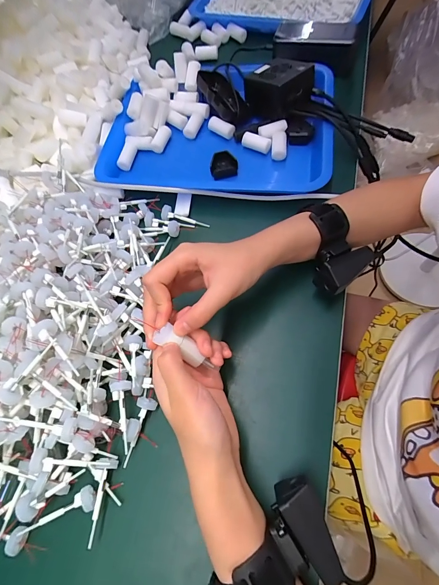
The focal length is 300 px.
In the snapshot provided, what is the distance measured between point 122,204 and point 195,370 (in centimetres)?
25.9

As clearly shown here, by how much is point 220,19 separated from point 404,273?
34.94 inches

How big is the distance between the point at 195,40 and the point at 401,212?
54.1 centimetres

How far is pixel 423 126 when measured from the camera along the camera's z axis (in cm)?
128.7

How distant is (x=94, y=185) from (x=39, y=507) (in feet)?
1.25

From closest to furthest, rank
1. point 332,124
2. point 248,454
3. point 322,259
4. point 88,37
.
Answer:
point 248,454 → point 322,259 → point 332,124 → point 88,37

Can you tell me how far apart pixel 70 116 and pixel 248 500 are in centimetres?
55.2

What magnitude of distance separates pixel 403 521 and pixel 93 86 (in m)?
0.79

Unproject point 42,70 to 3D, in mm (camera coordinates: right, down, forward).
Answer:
(-299, -375, 507)

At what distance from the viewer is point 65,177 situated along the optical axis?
15.92 inches

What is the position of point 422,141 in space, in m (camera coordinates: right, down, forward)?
(0.860, -0.640, 1.272)

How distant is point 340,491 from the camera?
43.5 cm

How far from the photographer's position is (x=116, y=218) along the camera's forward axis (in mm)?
393

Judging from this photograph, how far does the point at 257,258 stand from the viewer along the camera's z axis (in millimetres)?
272

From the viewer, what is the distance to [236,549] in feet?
0.68

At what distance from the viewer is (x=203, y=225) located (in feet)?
1.33

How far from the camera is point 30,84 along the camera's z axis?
0.51 m

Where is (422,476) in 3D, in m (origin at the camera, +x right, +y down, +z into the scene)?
(0.218, 0.198, 0.323)

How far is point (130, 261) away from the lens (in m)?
0.37

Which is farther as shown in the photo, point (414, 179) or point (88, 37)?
point (88, 37)

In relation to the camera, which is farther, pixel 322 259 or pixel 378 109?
pixel 378 109

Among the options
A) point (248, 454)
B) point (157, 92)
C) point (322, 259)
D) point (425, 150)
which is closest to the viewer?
point (248, 454)
